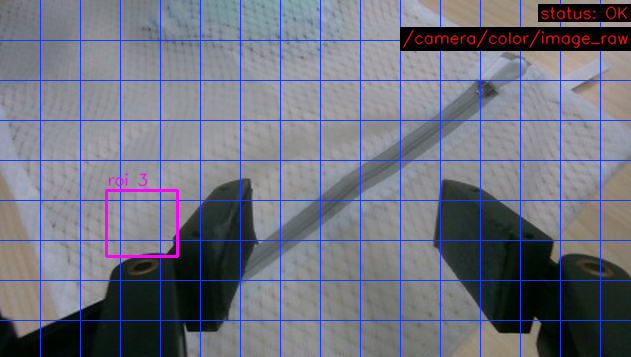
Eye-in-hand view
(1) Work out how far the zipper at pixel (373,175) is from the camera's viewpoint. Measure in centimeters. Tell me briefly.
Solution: Looks like 17.0 cm.
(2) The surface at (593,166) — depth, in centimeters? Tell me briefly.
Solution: Looks like 17.2 cm.
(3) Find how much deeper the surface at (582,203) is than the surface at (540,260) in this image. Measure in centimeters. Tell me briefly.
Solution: 9.4 cm.
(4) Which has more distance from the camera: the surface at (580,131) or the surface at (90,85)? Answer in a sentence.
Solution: The more distant is the surface at (90,85).
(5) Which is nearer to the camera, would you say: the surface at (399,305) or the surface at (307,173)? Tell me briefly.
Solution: The surface at (399,305), it seems.
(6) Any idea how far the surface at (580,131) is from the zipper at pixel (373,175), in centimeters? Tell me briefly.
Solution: Close to 12.4 cm.
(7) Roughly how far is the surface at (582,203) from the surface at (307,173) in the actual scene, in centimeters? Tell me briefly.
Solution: Straight line: 14.0 cm.
